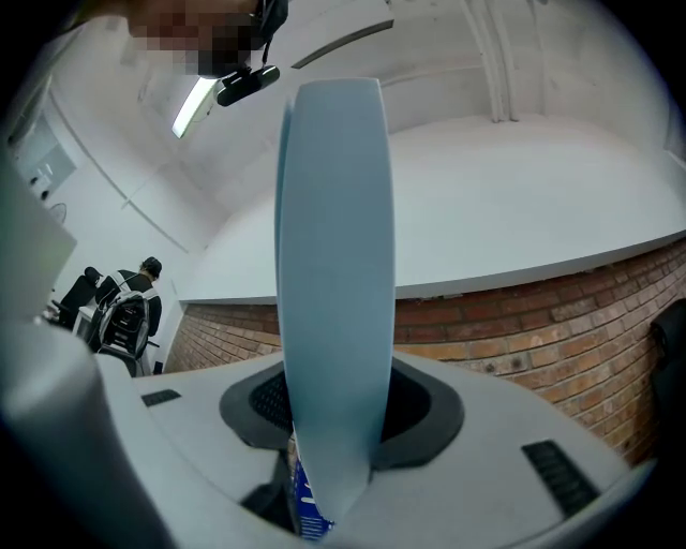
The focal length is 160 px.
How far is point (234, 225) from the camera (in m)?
1.710
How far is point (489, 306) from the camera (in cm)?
39.8
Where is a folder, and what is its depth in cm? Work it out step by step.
Position in the image: (333, 288)
Endpoints: (277, 301), (393, 299)
Size in pixels = √((393 − 277)² + (301 − 299)²) = 116 px
True size ≈ 5.0 cm
Depth = focal length × true size ÷ size in pixels = 160 × 5.0 ÷ 116 = 6.9 cm
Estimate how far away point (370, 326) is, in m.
0.068
